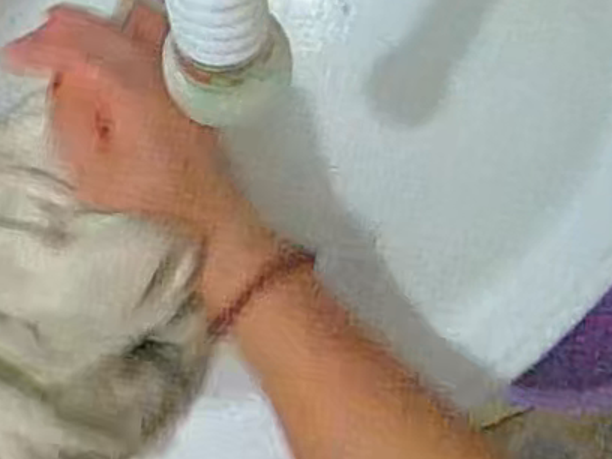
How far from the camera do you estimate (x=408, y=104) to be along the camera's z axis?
53.2 centimetres

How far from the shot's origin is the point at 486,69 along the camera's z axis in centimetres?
50.4

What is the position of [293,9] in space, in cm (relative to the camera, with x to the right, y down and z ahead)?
(-0.8, -13.2, 54.5)

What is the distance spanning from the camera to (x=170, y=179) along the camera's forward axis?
0.364 m

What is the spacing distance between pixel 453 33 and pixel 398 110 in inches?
2.12

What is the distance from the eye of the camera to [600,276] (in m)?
0.456

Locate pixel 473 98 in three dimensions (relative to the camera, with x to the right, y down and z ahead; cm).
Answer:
(9.0, -7.3, 51.0)

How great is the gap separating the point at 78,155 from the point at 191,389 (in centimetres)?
11.9

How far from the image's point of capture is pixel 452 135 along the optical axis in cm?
51.8

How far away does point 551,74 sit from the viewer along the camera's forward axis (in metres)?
0.480

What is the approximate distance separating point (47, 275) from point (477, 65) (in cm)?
27.5

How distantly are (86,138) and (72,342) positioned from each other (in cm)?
8.1

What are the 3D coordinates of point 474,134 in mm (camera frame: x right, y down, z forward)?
(90, -53, 510)

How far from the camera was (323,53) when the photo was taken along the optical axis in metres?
0.548

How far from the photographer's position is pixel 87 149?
14.55 inches

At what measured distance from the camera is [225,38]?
0.252m
